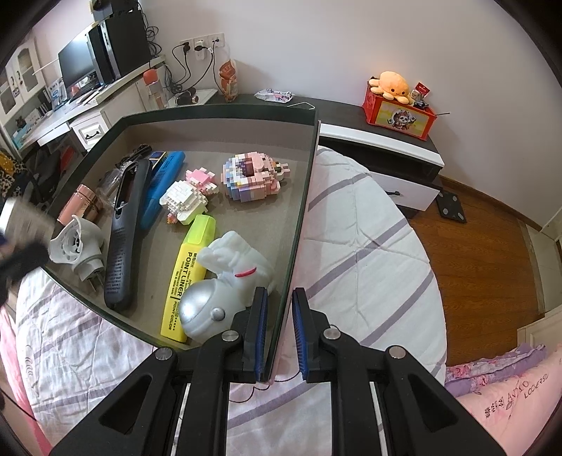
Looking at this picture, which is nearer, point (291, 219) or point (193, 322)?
point (193, 322)

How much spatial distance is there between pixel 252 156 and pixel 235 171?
0.080 ft

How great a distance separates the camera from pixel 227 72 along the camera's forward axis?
0.793 m

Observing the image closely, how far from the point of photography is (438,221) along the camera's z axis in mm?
1036

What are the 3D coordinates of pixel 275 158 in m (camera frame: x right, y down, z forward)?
(-0.001, -0.091, 0.229)

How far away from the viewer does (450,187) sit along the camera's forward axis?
1170 mm

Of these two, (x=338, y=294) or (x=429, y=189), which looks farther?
(x=429, y=189)

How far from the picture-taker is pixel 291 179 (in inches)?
8.36

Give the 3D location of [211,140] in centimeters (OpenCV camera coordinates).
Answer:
(-8.0, -12.3, 24.0)

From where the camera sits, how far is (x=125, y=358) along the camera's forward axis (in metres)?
0.128

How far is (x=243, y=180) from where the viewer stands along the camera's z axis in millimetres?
181

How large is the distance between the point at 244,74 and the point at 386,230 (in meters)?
1.127

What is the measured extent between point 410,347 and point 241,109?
28.0cm

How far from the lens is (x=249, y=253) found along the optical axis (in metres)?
0.129

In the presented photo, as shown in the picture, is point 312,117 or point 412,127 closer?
point 312,117

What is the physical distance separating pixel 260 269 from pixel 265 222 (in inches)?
2.67

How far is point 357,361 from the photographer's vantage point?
63 millimetres

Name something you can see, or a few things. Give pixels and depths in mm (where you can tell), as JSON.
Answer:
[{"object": "black remote", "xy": [123, 239], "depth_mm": 153}, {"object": "striped white cover", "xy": [369, 246], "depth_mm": 175}, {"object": "copper cylinder", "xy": [79, 203]}, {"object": "dark cabinet", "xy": [379, 140], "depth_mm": 760}, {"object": "yellow highlighter", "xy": [184, 277], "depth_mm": 148}, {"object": "blue case", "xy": [162, 189], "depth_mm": 192}]
